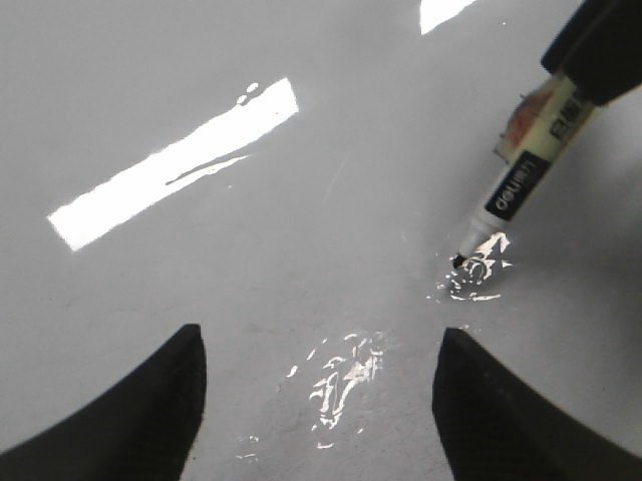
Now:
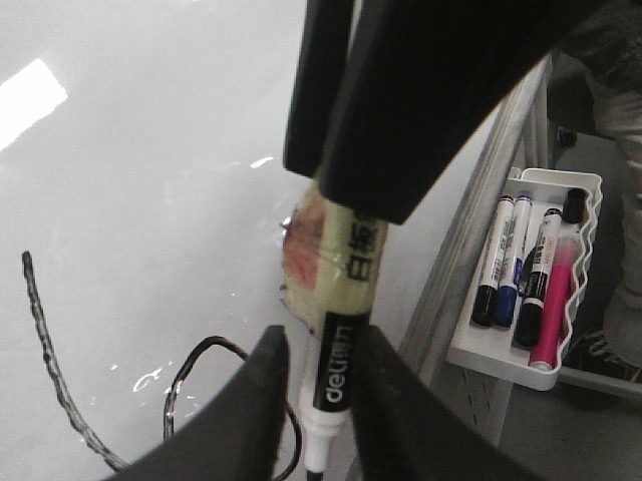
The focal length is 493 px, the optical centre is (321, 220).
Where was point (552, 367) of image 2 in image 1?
out of view
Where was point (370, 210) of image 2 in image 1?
moved
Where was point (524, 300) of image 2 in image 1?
out of view
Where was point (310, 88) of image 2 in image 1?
moved
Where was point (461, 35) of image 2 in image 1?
moved
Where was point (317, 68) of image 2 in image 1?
moved
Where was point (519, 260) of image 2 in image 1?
out of view
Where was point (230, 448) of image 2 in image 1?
on the gripper
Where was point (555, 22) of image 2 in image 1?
moved
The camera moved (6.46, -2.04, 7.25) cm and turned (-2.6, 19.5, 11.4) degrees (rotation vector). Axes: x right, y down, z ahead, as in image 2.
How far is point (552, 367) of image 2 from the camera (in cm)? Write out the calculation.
Same point in image 1: out of view, so can't triangulate
Depth: about 40.1 cm
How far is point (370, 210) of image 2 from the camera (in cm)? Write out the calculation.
Same point in image 1: it moved, so can't triangulate
Depth: about 10.6 cm
